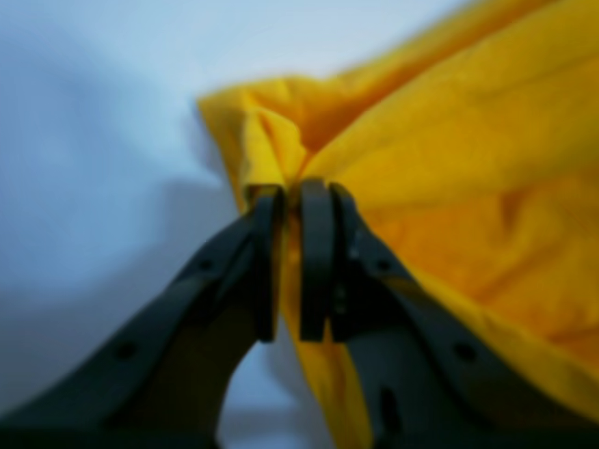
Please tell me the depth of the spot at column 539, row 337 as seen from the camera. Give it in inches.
5.5 inches.
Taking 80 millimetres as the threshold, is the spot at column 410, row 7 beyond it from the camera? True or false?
True.
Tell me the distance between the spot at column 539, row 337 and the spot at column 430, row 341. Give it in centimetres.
10.5 centimetres.
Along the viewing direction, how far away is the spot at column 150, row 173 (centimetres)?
16.3 centimetres.
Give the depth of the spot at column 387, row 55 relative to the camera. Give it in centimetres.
13.5 centimetres.
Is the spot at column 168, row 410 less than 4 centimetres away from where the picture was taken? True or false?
False.
